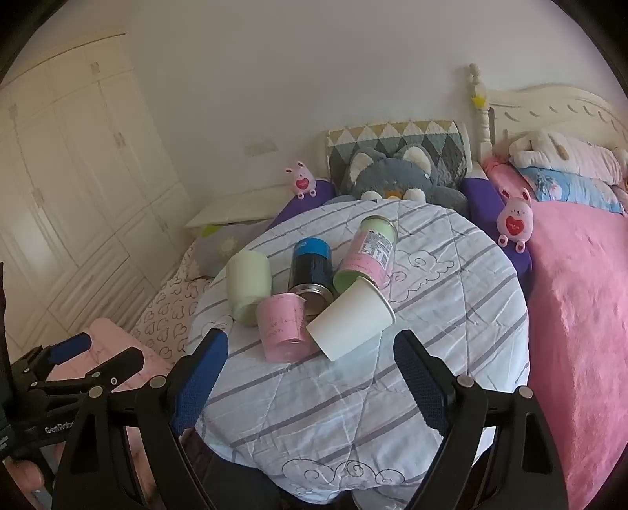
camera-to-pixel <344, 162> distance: 108 cm
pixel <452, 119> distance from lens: 88 cm
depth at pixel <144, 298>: 161 cm
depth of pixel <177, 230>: 188 cm
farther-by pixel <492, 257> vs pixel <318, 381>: 5 cm
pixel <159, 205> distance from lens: 170 cm
